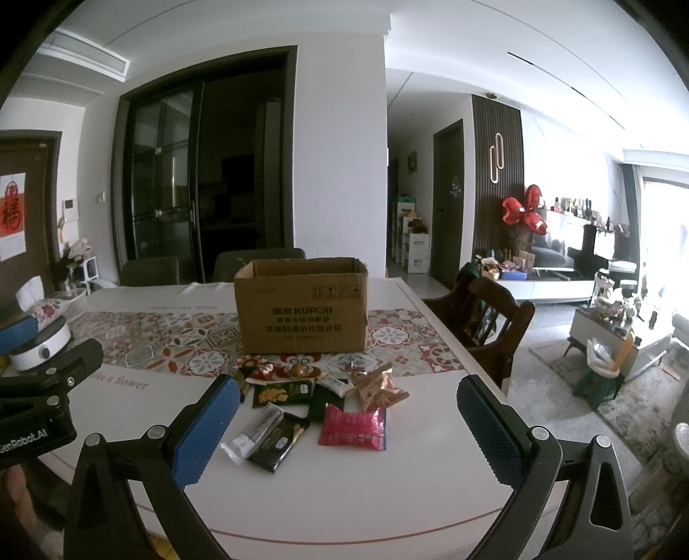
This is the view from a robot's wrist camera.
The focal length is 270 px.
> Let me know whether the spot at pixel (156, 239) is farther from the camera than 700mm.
yes
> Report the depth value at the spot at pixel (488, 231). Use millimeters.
Looking through the camera, the spot at pixel (488, 231) is about 2484mm away.
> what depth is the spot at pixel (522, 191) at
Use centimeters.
The spot at pixel (522, 191) lies at roughly 232.4cm from the camera.
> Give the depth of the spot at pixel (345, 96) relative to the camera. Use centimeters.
The spot at pixel (345, 96) lies at roughly 135.2cm from the camera.
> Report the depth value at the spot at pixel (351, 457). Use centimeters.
The camera sees the spot at pixel (351, 457) at a depth of 26.8cm.
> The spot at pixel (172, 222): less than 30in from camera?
no
